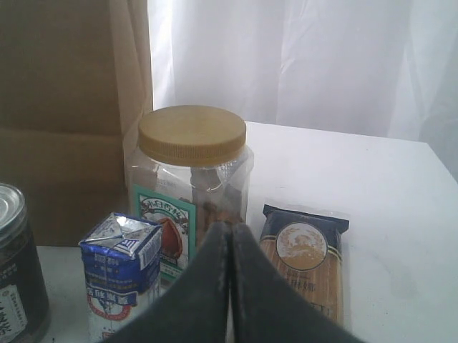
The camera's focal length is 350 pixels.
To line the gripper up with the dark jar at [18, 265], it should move 14 centimetres left and 8 centimetres down.
